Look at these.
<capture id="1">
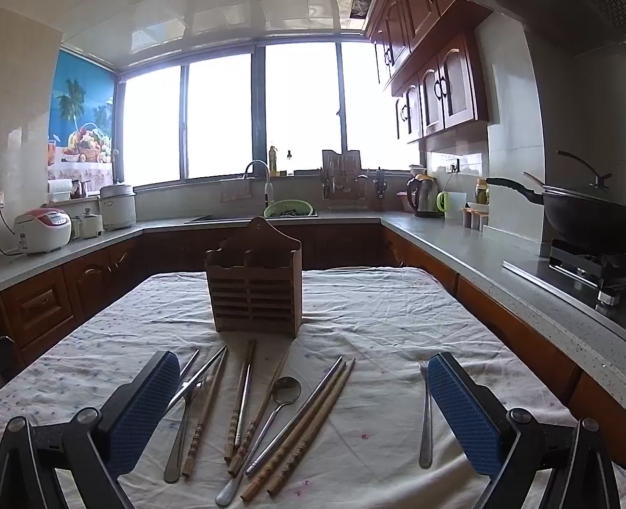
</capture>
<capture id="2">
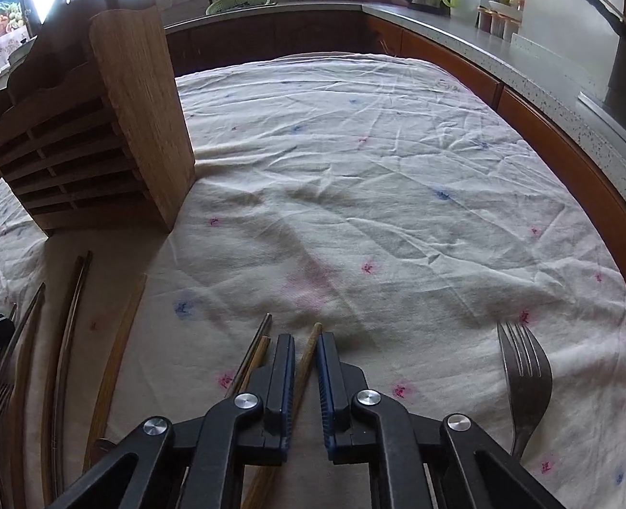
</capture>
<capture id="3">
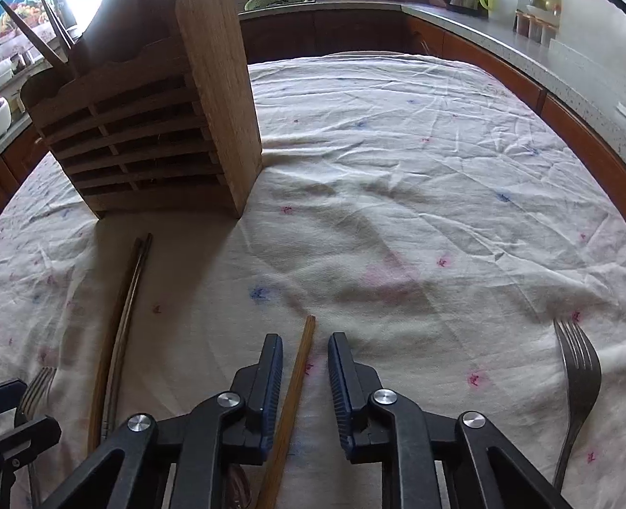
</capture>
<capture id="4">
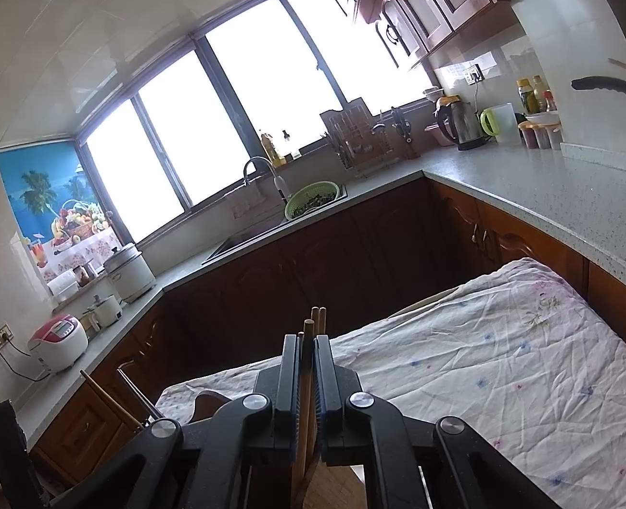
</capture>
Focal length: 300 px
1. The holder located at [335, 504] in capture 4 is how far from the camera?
about 0.148 m
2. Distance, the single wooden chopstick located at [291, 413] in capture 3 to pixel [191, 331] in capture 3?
about 0.064 m
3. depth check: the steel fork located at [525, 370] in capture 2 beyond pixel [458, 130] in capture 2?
no
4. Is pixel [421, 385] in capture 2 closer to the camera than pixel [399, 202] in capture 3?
yes
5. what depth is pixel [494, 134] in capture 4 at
about 0.899 m
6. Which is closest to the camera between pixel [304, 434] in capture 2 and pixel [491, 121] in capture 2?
pixel [304, 434] in capture 2
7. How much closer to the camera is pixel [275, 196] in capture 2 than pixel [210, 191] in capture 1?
1.928 m
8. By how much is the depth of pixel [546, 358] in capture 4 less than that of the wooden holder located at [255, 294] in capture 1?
0.208 m
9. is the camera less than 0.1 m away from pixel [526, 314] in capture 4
no
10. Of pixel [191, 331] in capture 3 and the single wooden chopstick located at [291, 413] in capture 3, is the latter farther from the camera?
no
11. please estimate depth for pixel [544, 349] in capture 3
about 0.108 m
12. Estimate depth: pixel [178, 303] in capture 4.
about 1.465 m
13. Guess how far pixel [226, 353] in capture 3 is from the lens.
about 0.126 m
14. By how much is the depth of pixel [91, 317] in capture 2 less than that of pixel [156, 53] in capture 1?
1.769 m
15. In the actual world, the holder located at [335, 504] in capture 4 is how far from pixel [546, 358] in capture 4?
about 0.275 m
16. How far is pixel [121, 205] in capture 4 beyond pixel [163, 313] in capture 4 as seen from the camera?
about 0.693 m
